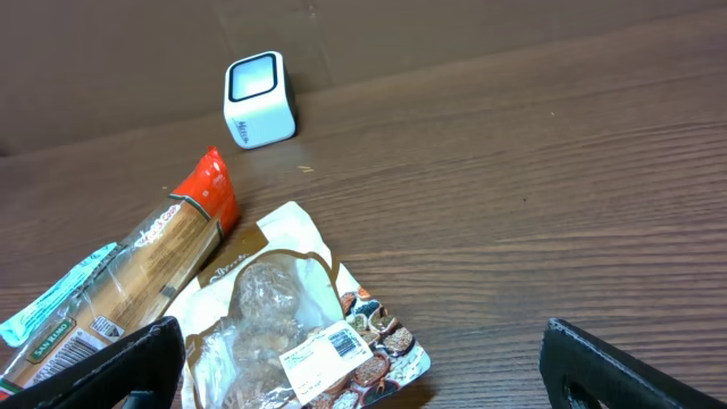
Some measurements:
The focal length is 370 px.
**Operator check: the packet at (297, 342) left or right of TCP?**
left

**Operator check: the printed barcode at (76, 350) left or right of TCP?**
left

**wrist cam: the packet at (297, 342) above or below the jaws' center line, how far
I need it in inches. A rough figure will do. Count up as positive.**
-4

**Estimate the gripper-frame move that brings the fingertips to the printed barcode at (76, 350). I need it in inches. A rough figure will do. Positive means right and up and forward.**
(-8, -5, 5)

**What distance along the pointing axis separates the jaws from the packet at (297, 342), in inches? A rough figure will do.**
4

